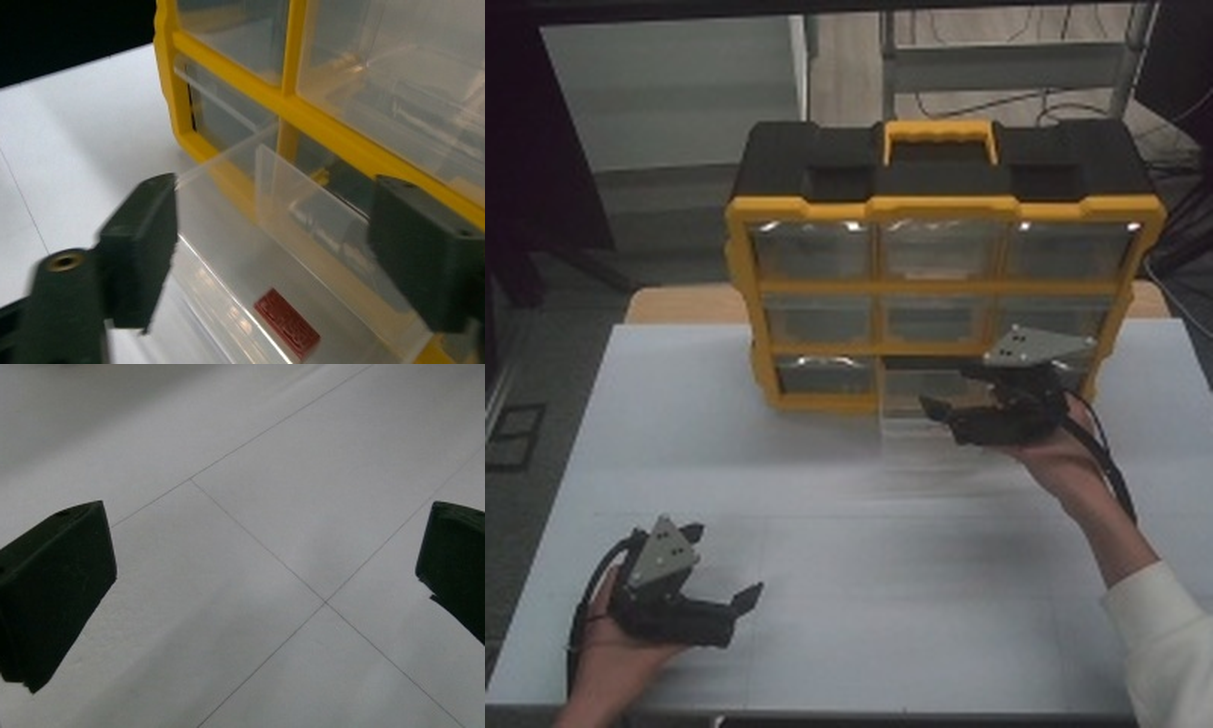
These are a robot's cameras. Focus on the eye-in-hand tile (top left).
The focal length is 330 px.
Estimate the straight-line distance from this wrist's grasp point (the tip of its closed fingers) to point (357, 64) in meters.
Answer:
0.078

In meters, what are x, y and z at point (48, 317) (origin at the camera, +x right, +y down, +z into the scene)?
(-0.031, 0.022, 0.053)

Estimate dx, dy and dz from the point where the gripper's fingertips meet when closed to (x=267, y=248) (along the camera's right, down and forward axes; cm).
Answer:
(1.0, 4.4, 14.2)

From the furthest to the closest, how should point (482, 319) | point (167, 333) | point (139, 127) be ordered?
point (139, 127), point (167, 333), point (482, 319)

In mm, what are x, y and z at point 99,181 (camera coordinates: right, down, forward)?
(-132, -1, 305)

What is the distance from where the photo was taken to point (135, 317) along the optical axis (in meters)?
0.072

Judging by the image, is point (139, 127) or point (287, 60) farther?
point (139, 127)

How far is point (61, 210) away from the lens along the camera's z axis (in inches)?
11.06

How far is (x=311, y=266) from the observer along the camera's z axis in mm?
217

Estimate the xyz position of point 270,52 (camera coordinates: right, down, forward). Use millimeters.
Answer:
(15, -71, 179)

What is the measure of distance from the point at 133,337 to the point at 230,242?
94mm

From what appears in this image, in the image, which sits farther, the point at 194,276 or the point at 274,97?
the point at 194,276

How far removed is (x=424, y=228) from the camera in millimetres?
77

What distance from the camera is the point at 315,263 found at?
0.209 meters

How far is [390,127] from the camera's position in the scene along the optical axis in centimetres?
14.3

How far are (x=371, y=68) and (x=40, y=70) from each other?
49.6cm

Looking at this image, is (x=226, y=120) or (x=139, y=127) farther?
(x=139, y=127)

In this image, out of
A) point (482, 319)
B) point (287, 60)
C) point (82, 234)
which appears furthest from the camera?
point (82, 234)

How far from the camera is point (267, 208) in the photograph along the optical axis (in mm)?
216

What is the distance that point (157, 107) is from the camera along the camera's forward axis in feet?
1.277

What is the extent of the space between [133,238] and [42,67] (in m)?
0.523

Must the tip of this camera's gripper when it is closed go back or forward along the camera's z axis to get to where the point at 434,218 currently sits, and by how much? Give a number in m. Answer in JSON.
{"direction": "back", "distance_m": 0.037}

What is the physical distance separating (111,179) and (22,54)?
0.322m

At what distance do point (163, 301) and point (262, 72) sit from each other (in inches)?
6.43

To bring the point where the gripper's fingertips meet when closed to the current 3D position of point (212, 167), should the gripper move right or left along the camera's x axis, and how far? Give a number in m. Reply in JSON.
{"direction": "left", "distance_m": 0.024}

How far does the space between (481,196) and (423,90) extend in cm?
4.6

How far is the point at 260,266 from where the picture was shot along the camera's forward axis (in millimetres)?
243
